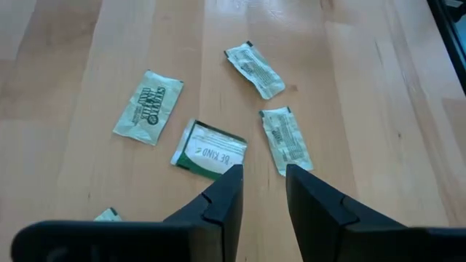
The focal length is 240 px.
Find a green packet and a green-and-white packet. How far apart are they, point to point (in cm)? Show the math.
Green packet: at (211, 149), depth ≈ 18.7 cm
Green-and-white packet: at (287, 144), depth ≈ 20.5 cm
Offset in the image plane ≈ 6.4 cm
Depth offset = 20.5 - 18.7 = 1.8 cm
Total distance = √(offset in the image plane² + depth offset²) = √(6.4² + 1.8²) = 6.6 cm
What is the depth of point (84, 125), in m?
0.173
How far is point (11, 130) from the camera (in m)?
0.161
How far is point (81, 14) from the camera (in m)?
0.206
